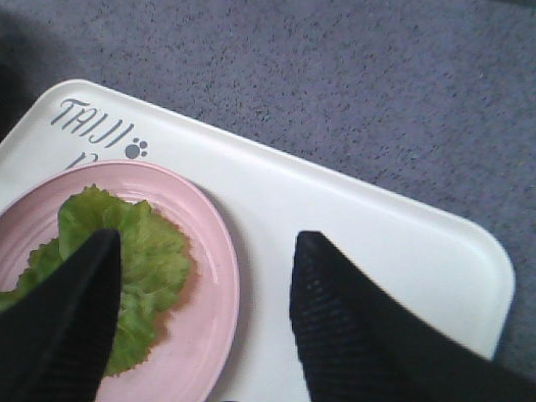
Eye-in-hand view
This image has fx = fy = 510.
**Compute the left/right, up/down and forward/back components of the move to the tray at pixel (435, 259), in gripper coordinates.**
right by 13.7 centimeters; down by 10.4 centimeters; forward by 15.7 centimeters

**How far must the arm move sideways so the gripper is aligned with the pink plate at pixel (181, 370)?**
left by 1.6 centimeters

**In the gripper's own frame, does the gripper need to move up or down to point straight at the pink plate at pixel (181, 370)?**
down

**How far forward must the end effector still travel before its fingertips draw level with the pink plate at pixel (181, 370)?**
13.4 centimeters

